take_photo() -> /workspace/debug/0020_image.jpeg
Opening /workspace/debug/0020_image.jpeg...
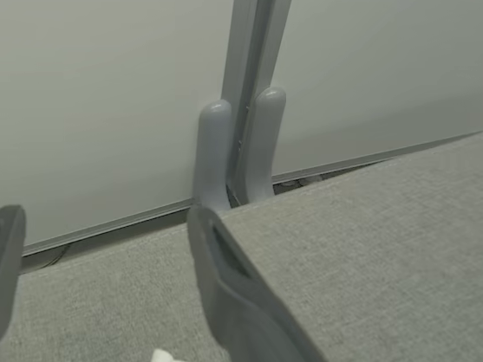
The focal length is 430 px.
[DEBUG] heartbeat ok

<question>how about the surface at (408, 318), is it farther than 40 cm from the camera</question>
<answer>No.</answer>
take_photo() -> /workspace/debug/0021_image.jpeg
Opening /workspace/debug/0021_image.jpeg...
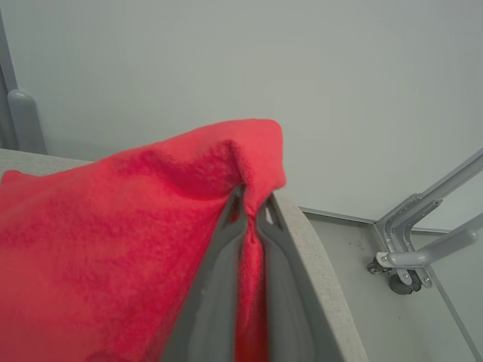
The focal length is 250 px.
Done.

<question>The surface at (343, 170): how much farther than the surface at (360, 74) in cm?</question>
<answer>About 19.3 cm further away.</answer>
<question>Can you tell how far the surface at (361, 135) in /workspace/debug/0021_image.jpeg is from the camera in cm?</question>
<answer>About 54.0 cm.</answer>
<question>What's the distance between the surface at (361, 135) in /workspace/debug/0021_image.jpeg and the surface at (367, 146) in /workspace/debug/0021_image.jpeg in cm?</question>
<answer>I get 4.7 cm.</answer>
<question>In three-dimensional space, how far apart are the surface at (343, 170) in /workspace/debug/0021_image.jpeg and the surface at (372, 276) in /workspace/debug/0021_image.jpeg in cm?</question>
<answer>Around 32.1 cm.</answer>
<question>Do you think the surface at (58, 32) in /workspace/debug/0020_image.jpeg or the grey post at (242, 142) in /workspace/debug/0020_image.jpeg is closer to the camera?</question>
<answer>Should be the surface at (58, 32) in /workspace/debug/0020_image.jpeg.</answer>
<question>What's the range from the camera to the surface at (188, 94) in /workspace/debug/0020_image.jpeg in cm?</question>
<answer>46.8 cm.</answer>
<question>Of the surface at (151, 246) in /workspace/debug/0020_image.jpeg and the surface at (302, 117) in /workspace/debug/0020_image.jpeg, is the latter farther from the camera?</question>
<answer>Yes.</answer>
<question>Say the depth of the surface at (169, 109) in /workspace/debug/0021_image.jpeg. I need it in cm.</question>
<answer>Roughly 45.3 cm.</answer>
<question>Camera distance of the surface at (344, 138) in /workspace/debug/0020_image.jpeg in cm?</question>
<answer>Depth: 62.7 cm.</answer>
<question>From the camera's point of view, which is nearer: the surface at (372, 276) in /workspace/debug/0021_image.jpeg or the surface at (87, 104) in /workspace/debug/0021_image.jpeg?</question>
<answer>The surface at (87, 104) in /workspace/debug/0021_image.jpeg is closest.</answer>
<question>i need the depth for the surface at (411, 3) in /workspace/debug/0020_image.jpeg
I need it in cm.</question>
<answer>It's 52.5 cm away.</answer>
